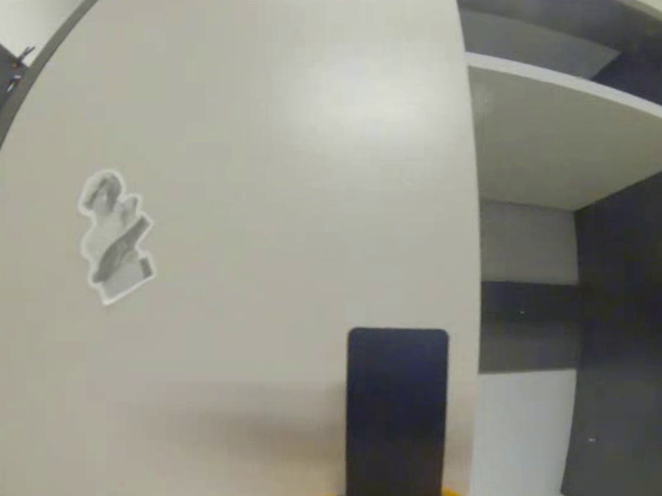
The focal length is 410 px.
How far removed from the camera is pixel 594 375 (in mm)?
213

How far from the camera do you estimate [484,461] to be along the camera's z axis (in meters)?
0.234

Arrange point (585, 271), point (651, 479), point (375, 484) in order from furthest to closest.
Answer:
point (585, 271) > point (651, 479) > point (375, 484)

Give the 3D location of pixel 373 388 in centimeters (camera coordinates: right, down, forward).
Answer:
(1.1, 4.4, 10.3)

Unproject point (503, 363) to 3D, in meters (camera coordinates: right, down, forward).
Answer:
(0.122, 0.092, 0.253)

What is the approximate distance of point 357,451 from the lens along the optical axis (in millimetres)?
98

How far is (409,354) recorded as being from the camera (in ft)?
0.339

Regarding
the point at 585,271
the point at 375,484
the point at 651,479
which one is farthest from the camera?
the point at 585,271

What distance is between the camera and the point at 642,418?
0.153 meters

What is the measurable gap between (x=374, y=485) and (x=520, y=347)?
0.203 meters

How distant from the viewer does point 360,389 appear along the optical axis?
103 mm

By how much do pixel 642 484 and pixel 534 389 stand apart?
0.119m

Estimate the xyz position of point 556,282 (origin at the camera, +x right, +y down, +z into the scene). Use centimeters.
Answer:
(16.7, 2.5, 26.2)

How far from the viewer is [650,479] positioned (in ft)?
0.417

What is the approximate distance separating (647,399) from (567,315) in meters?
0.105

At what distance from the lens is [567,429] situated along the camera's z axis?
22.9 cm

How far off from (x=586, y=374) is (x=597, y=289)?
6.9 centimetres

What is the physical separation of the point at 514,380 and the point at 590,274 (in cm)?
10.5

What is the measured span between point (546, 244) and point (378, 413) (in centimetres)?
23.6

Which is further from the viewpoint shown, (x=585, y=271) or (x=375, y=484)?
(x=585, y=271)

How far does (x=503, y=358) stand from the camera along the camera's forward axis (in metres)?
0.254
